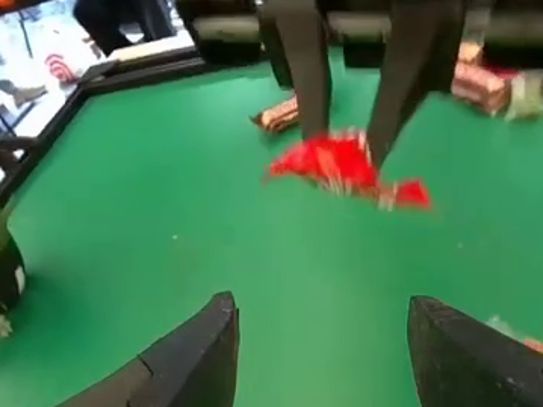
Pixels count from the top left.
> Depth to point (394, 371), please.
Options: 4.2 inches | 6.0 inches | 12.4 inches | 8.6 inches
12.4 inches
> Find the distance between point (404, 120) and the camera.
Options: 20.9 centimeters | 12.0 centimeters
20.9 centimeters
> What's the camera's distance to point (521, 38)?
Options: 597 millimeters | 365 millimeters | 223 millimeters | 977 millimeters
223 millimeters
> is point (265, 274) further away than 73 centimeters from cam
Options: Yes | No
No
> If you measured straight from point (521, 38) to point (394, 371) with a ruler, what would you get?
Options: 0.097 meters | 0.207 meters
0.207 meters
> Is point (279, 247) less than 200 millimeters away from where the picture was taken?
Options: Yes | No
No
